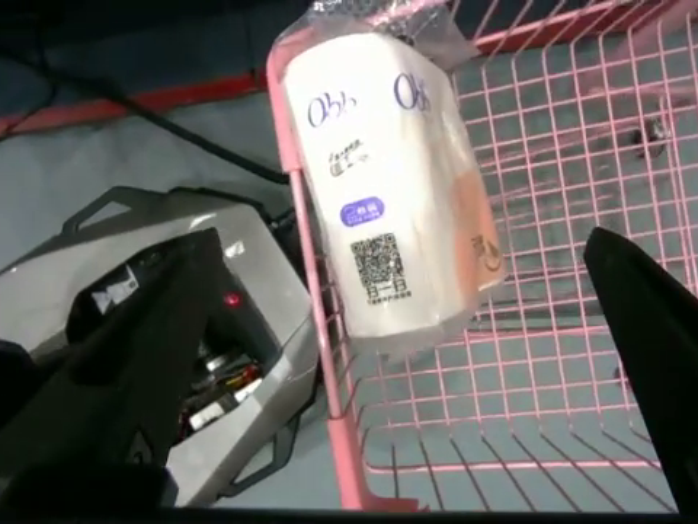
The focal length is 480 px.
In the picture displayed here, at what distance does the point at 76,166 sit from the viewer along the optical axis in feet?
3.399

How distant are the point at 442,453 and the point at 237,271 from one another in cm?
56.7

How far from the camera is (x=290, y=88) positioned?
261 mm

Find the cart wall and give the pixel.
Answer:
(323, 350)

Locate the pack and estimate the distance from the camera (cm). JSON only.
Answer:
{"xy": [387, 189], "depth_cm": 24.1}

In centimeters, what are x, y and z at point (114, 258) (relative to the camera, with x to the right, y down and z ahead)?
(-40.8, -0.5, 82.7)

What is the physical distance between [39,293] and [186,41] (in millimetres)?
538

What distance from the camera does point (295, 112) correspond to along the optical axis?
261 millimetres

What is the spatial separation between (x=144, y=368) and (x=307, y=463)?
1000 mm

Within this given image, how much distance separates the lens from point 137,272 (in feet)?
2.785

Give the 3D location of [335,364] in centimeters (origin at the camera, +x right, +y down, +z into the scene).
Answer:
(-1.0, 6.5, 29.8)

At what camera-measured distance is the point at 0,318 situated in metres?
0.854

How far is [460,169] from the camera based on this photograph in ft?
0.977

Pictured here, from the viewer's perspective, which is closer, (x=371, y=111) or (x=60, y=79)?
(x=371, y=111)

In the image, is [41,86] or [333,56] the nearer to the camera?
[333,56]

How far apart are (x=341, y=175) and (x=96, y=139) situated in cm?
96.5

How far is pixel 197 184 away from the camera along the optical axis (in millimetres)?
994

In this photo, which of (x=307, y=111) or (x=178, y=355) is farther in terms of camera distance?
(x=307, y=111)

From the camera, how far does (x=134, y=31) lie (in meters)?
0.933
